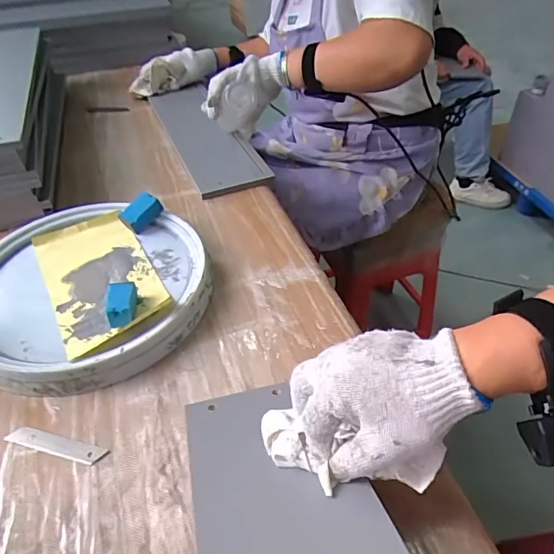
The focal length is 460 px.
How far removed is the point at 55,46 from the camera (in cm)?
113.0

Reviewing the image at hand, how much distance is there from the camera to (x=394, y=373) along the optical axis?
0.30 m

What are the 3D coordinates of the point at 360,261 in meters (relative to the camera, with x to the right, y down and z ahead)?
(0.209, -0.039, 1.150)

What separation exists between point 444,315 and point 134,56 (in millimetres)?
1424

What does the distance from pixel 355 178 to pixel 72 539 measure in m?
0.74

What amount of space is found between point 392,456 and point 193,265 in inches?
14.35

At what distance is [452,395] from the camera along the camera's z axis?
287 millimetres

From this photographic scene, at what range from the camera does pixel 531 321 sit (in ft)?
0.96

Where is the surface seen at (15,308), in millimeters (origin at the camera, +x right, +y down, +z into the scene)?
(-313, 37, 547)

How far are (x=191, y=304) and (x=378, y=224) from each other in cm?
53.2

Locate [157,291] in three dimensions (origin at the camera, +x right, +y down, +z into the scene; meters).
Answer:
(-0.147, 0.017, 0.560)

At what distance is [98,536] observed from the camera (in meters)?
0.38

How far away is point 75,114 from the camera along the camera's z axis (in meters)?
1.00

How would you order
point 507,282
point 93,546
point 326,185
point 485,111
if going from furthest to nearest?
point 485,111, point 507,282, point 326,185, point 93,546

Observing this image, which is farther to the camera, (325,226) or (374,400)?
(325,226)

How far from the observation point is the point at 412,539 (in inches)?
14.45

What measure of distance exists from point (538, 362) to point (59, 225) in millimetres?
618

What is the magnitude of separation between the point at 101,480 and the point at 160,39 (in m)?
1.17

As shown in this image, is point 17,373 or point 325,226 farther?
point 325,226

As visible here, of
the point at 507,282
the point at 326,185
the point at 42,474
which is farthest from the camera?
the point at 507,282

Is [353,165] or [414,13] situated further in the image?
[353,165]

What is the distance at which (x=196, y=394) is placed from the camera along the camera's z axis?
476 mm

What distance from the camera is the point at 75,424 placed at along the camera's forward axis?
1.498ft
